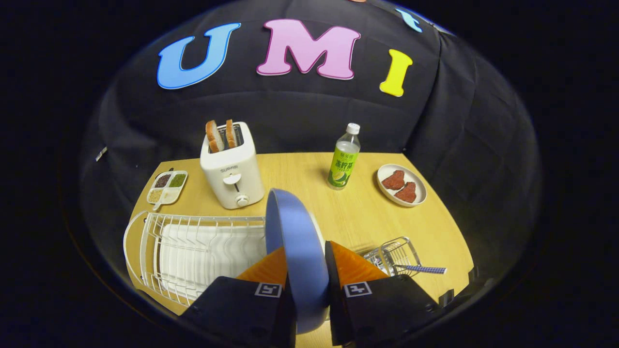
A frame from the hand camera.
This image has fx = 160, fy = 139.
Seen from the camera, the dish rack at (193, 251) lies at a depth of 0.241 metres.
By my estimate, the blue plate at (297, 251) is 0.091 metres from the camera.
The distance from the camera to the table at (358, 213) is 0.390 metres.
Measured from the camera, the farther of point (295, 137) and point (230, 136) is point (295, 137).
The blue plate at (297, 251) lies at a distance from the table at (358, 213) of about 0.334 metres.
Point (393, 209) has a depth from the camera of 0.405 metres.
